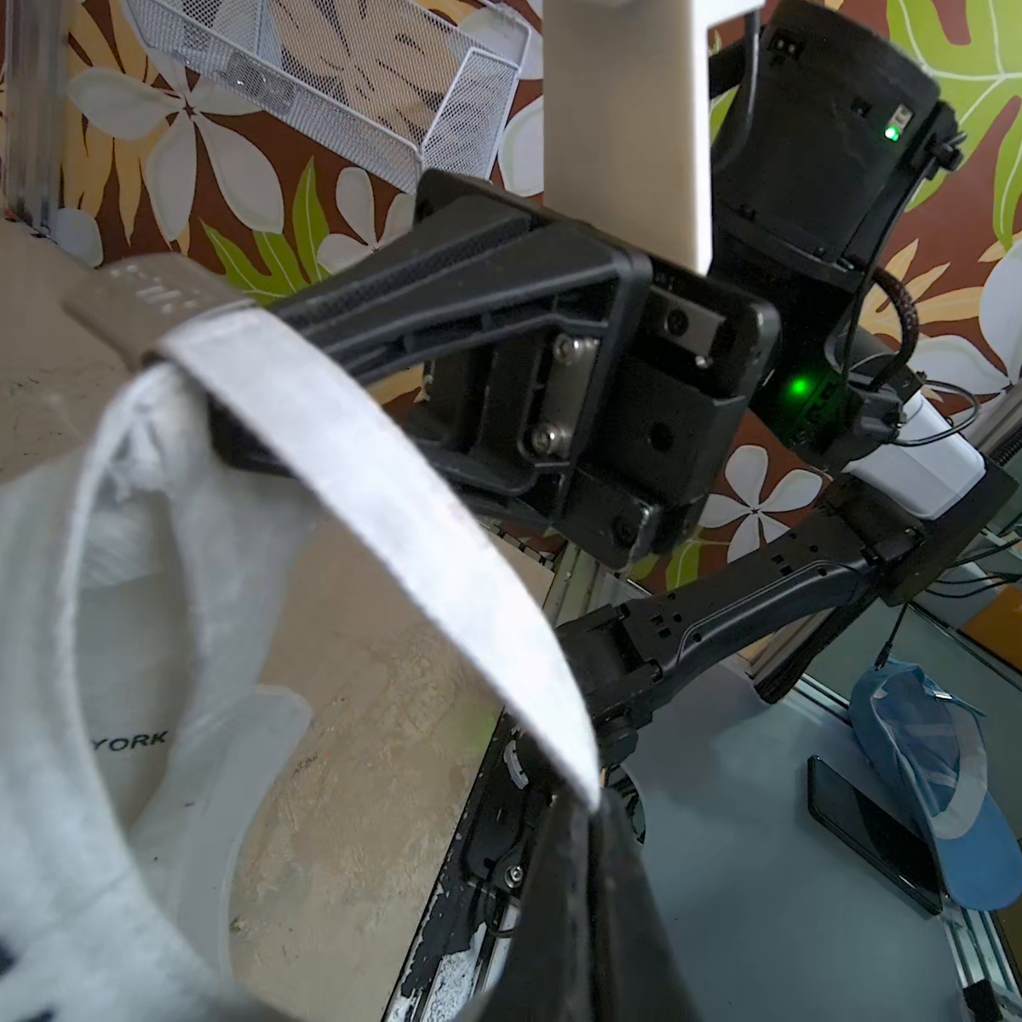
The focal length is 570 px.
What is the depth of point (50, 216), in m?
0.686
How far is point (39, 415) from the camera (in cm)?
46.5
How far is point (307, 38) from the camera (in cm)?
55.7
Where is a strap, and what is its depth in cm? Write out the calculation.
Pixel: (289, 392)
Edges: (211, 316), (589, 720)
Size in the image = √((589 − 211)² + (720 − 316)²) = 553 px
Actual size ≈ 7.7 cm
Distance from the camera = focal length × actual size ÷ size in the image = 570 × 7.7 ÷ 553 = 7.9 cm
